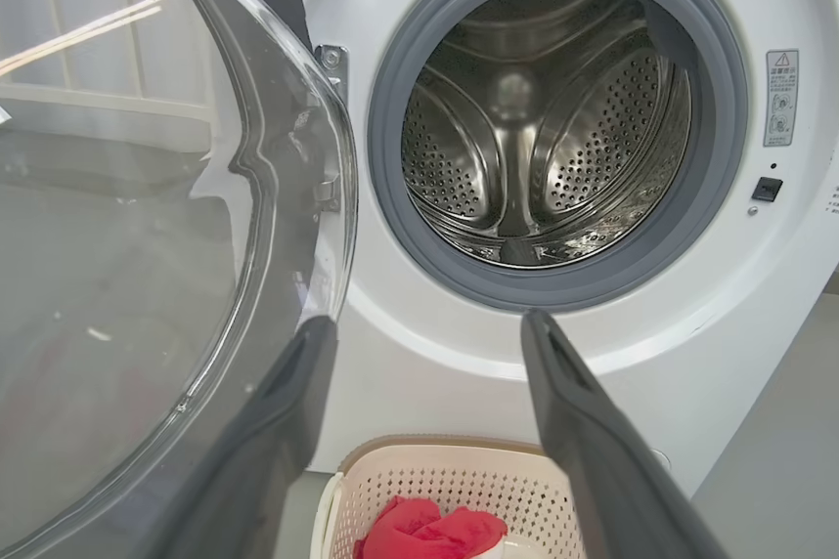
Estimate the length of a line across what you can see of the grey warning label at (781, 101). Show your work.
True span ≈ 7.8 cm
Opposite edges: (780, 145), (783, 49)
Span in pixels = √((783 - 780)² + (145 - 49)²) = 96 px
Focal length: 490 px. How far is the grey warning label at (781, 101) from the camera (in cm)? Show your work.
Depth = focal length × true span / span in pixels = 490 × 7.8 / 96 = 39.8 cm
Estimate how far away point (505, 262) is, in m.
0.514
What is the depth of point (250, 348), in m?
0.307
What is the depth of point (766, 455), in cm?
73.8
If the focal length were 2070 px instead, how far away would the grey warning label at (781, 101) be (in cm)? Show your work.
Depth = focal length × true span / span in pixels = 2070 × 7.8 / 96 = 168.2 cm
